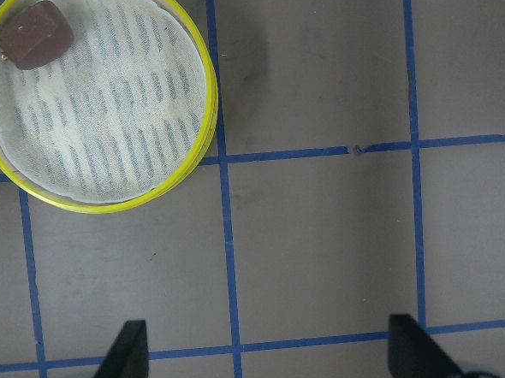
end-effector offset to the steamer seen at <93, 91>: 15.7 centimetres left / 12.6 centimetres up / 25.4 centimetres forward
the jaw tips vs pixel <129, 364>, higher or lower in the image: higher
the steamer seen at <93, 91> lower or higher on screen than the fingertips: higher
